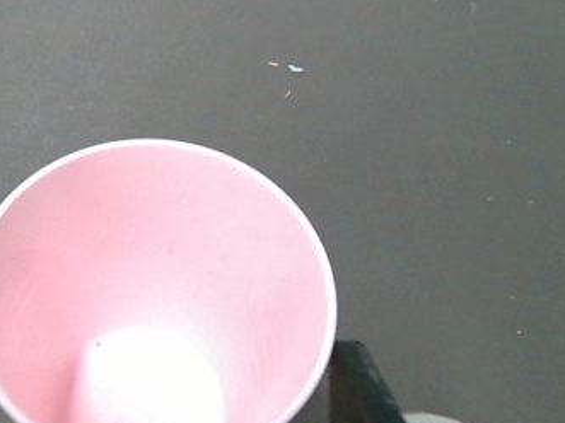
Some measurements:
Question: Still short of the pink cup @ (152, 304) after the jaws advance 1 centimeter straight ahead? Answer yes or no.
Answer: Yes

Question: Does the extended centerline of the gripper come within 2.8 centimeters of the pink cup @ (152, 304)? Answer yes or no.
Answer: Yes

